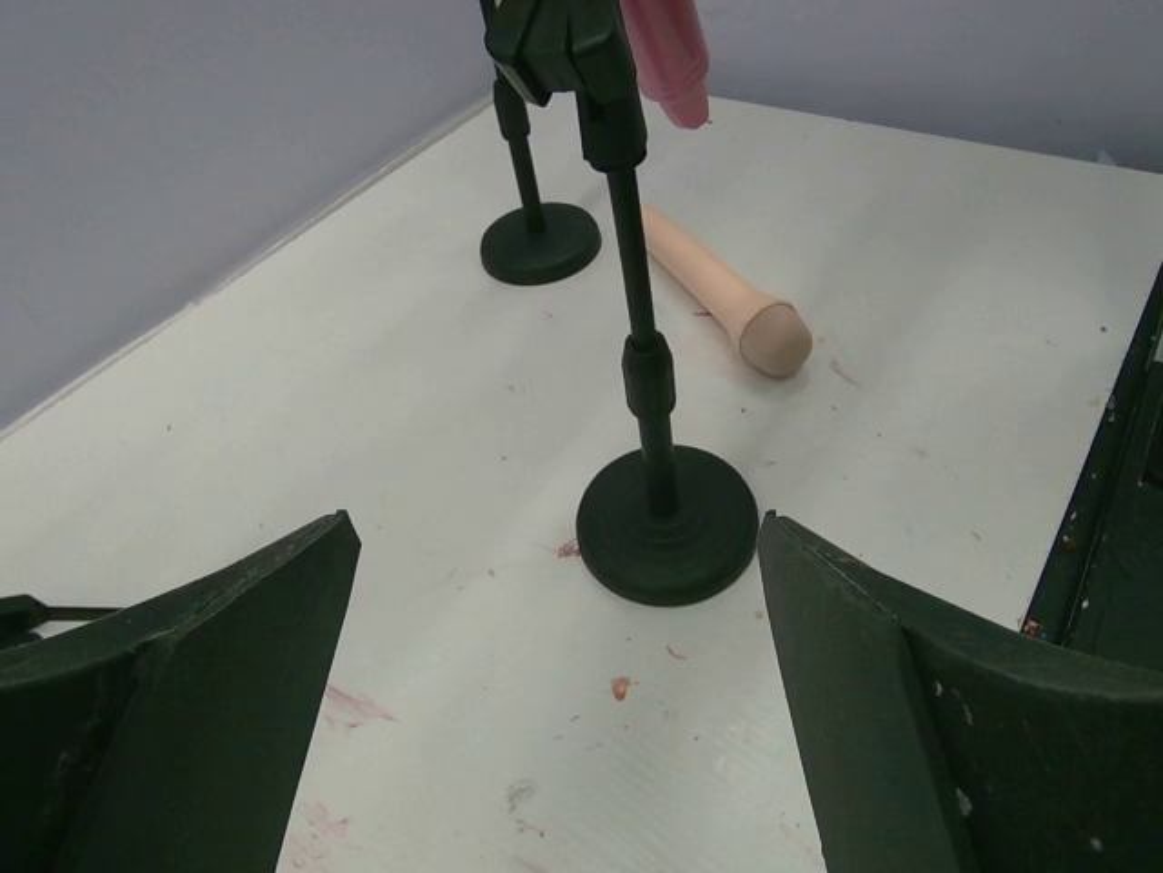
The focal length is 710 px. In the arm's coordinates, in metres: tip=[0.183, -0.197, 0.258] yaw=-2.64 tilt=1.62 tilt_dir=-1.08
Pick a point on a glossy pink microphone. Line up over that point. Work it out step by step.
Glossy pink microphone: pixel (664, 28)
Where the gripper would land: (646, 840)
Gap right in the image ~ 0.041 m
Gap up in the image ~ 0.211 m
Image right, in the arm's axes = (cos(yaw), sin(yaw)) = (cos(-2.64), sin(-2.64)) = (-0.877, -0.481)
Image up, in the arm's axes = (-sin(yaw), cos(yaw)) = (0.481, -0.877)
Move = gap right * image right + gap up * image up = 0.041 * (-0.877, -0.481) + 0.211 * (0.481, -0.877) = (0.066, -0.205) m
Target = tip + move = (0.183, -0.197) + (0.066, -0.205) = (0.249, -0.402) m
Distance to move = sqrt(0.066**2 + (-0.205)**2) = 0.215 m
Lined up before the move (within 0.02 m)? 0.215 >= 0.02, so no
